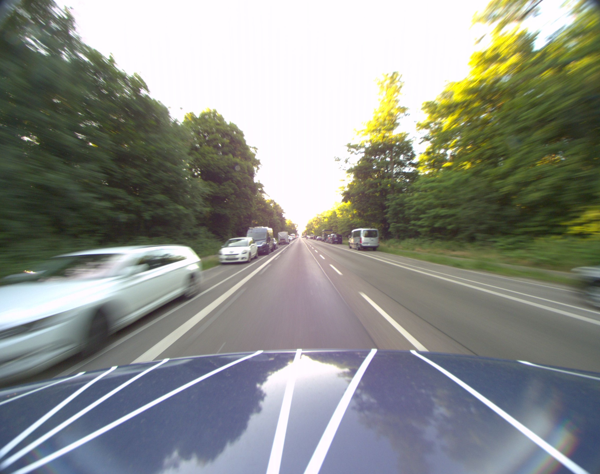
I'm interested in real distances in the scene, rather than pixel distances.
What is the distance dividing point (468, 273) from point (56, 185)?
17.9 m

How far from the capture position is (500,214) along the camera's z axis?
13661mm

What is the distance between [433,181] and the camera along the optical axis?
18530mm

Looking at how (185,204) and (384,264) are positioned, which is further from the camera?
(185,204)

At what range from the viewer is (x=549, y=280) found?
27.3 feet

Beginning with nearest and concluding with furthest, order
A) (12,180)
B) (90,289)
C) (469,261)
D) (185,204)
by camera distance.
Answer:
(90,289)
(12,180)
(469,261)
(185,204)

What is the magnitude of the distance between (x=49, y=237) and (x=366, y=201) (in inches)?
1220

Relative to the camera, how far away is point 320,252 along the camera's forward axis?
2168 cm

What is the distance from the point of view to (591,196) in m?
10.3

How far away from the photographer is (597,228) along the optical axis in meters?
10.5

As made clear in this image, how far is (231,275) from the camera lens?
32.7 feet

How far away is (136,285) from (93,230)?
13.6 metres

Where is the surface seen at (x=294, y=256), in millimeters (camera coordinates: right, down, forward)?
(-419, 1560, 17505)

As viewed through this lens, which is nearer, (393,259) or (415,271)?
(415,271)

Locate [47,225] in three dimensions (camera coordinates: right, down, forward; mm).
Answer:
(-11769, -552, 10300)

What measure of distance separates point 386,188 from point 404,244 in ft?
27.2

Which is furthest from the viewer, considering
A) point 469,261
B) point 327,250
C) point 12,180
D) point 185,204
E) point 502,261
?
point 327,250

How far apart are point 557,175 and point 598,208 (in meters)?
2.12

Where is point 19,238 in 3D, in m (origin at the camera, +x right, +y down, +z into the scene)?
(-11.23, 0.08, 8.83)

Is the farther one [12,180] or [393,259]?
[393,259]

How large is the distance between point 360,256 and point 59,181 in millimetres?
16796

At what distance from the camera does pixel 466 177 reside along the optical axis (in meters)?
17.5

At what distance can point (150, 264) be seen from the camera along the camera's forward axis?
4.53m
